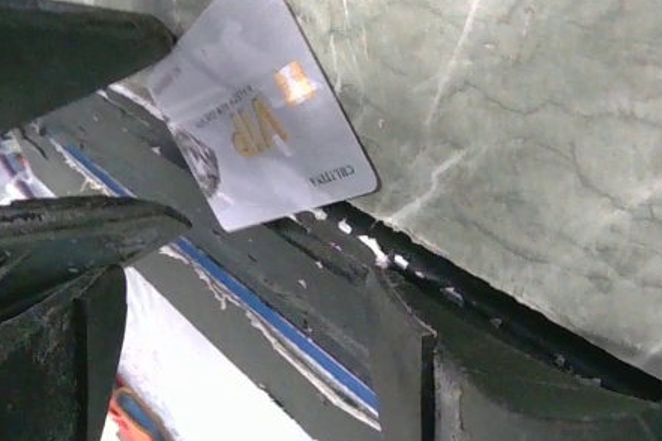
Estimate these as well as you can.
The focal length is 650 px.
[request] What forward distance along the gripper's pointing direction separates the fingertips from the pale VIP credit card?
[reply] 4 cm.
